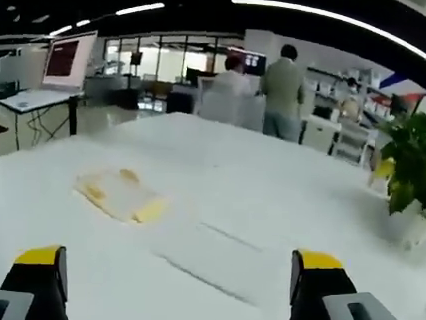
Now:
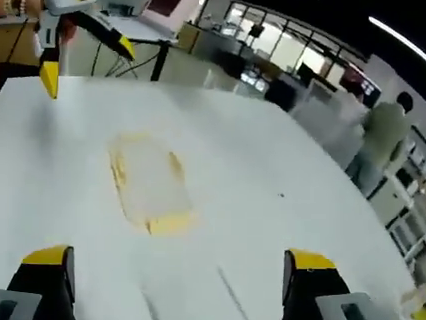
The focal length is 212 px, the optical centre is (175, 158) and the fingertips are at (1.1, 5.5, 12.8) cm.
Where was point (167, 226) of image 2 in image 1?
[151, 214]
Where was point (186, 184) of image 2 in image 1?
[145, 185]
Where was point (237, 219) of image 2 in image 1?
[195, 191]
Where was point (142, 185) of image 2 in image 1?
[116, 195]
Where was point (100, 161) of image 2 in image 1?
[74, 196]
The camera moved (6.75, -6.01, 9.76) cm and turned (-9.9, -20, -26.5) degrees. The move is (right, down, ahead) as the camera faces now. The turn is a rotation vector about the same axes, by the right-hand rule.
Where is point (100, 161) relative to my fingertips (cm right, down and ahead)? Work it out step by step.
Match in image 1: (74, 196)
Lens distortion: too large to triangulate
Depth by eye ≈ 33.2 cm
Right of the camera ≈ -12.2 cm
Down from the camera ≈ 0.5 cm
From the fingertips = (right, down, depth) − fingertips = (-12.2, 0.5, 33.2) − (1.1, 5.5, 12.8) = (-13.3, -5.0, 20.4) cm
Between the fingers? no
